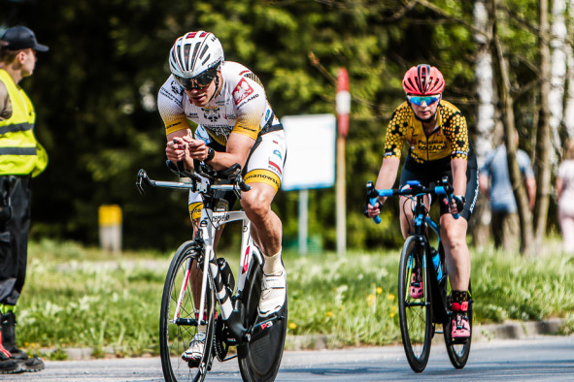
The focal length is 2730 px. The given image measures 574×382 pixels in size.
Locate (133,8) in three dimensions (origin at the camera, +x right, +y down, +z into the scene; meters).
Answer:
(-3.14, -3.75, 55.91)

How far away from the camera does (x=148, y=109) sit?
2297 inches

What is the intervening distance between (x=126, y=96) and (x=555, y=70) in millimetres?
18058

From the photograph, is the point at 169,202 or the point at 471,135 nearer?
the point at 471,135

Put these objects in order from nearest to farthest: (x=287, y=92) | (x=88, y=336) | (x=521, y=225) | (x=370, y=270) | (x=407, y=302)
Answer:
(x=407, y=302) < (x=88, y=336) < (x=370, y=270) < (x=521, y=225) < (x=287, y=92)

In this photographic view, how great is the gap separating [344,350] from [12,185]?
4951 millimetres

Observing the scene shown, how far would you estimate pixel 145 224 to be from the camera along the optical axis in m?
57.3

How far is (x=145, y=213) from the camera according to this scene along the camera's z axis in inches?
2251

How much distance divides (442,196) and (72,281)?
1132cm

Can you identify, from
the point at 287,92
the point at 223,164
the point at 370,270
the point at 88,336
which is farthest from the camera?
the point at 287,92

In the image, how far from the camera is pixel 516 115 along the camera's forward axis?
36.6 m

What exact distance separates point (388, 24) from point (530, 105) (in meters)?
17.3

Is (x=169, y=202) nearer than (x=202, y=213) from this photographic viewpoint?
No

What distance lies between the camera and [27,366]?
18.2 meters

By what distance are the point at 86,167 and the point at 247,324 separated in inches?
1702

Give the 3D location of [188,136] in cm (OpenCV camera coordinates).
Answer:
(-50, -28, 1380)

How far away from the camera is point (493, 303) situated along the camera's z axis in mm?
25101

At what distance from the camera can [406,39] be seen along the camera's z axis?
2224 inches

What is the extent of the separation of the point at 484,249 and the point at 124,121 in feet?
86.3

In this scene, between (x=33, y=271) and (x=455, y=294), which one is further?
(x=33, y=271)

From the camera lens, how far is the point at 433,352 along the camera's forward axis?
22036 millimetres

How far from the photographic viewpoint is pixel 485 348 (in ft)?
72.5

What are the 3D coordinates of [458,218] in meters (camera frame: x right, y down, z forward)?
(1.12, 0.18, 17.81)
